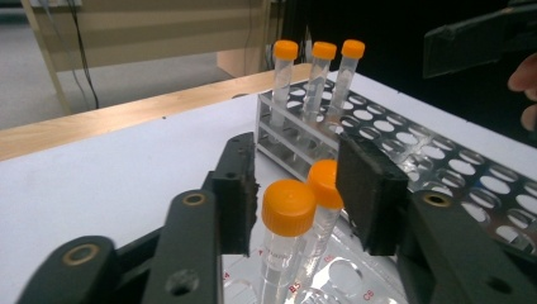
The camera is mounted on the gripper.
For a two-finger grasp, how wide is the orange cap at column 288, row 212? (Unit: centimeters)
1.9cm

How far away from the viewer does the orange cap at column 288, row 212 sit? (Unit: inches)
3.9in

